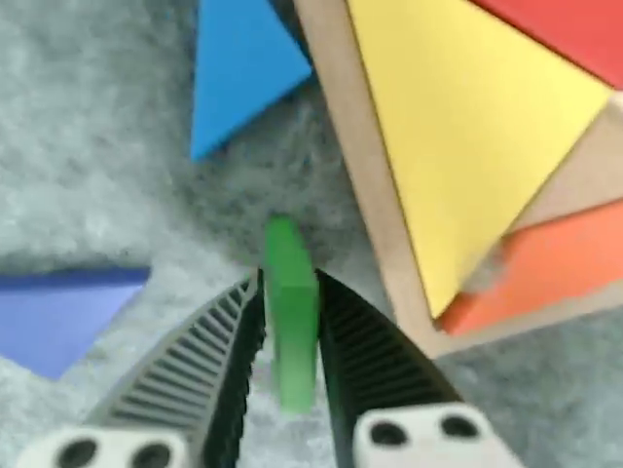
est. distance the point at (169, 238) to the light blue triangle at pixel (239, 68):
0.049 m
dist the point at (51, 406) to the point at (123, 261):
0.064 m
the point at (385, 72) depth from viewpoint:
0.094 m
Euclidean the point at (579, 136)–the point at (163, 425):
0.108 m
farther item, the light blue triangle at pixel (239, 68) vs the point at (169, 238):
the point at (169, 238)
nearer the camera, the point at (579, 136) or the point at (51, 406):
the point at (579, 136)
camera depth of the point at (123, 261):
0.120 m
